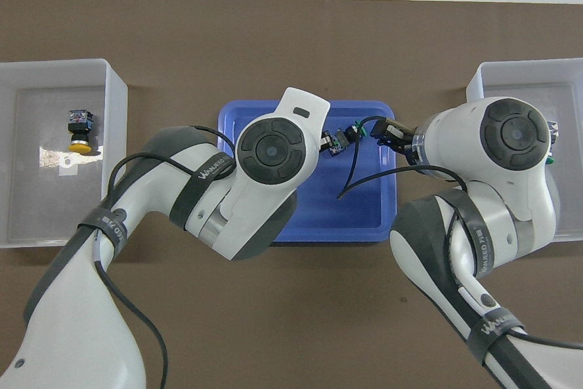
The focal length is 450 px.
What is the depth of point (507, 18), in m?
0.930
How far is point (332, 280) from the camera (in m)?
0.854
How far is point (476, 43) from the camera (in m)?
0.924
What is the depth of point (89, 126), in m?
0.863
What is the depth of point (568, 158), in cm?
89.0
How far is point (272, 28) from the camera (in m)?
0.926
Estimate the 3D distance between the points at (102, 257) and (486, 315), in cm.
36.0
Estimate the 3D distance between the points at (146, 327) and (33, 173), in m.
0.369
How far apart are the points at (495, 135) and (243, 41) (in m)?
0.639
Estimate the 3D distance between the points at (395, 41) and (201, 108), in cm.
41.6
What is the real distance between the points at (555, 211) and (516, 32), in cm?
57.8
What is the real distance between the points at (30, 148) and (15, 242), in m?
0.181
